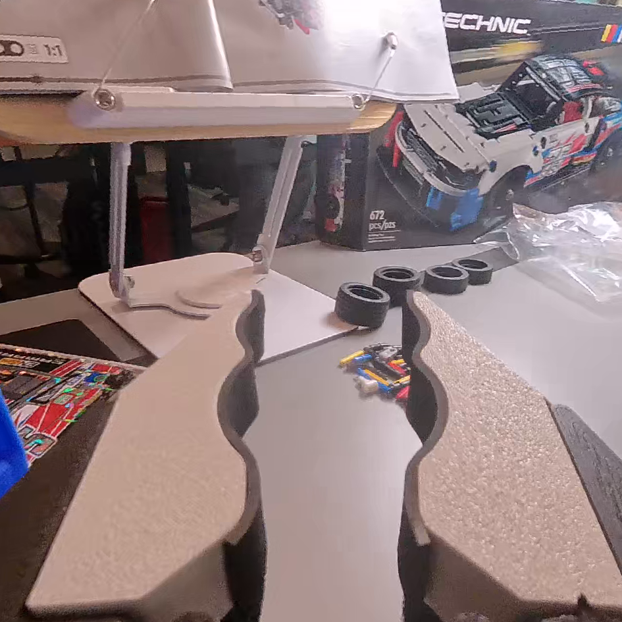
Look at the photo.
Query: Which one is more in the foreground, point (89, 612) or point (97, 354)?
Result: Point (89, 612)
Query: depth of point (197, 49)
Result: 34.2 cm
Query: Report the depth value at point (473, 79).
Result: 57.8 cm
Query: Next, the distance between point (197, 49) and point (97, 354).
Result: 21.2 cm
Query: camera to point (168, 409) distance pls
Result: 9.2 cm
